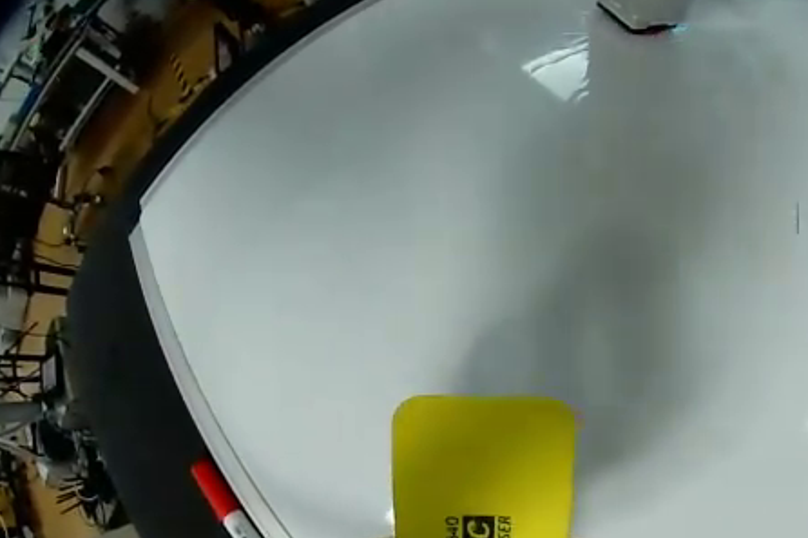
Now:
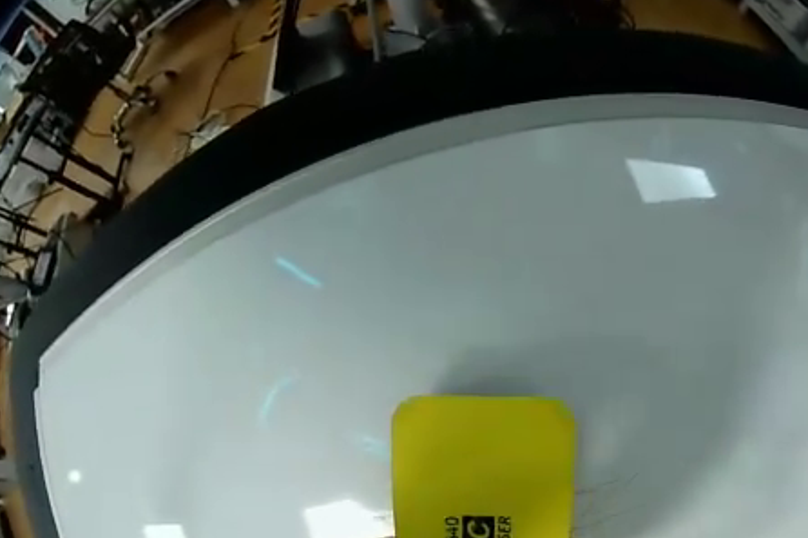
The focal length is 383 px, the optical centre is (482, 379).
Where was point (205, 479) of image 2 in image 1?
[427, 66]
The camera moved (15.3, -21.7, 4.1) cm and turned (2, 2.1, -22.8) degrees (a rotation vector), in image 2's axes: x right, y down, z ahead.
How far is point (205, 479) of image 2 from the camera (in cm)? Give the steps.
Match in image 1: (427, 66)
Lens distortion: too large to triangulate
Depth by eye ≈ 12.9 cm
